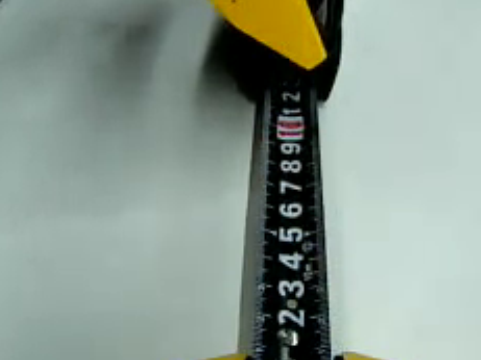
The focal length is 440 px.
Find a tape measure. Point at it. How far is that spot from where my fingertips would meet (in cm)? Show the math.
Where the fingertips would meet: pixel (308, 341), depth ≈ 12.5 cm
Tape measure: pixel (292, 315), depth ≈ 12.1 cm
Forward = object depth - fingertip depth = 12.1 - 12.5 = -0.4 cm
Right of the fingertips ≈ -0.5 cm
Down from the fingertips ≈ -1.1 cm
Distance = sqrt(forward^2 + right^2 + down^2) = sqrt((-0.4)^2 + (-0.5)^2 + (-1.1)^2) = 1.3 cm
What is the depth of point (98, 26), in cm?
25.5
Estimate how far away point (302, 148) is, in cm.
15.9
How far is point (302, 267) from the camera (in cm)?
13.1
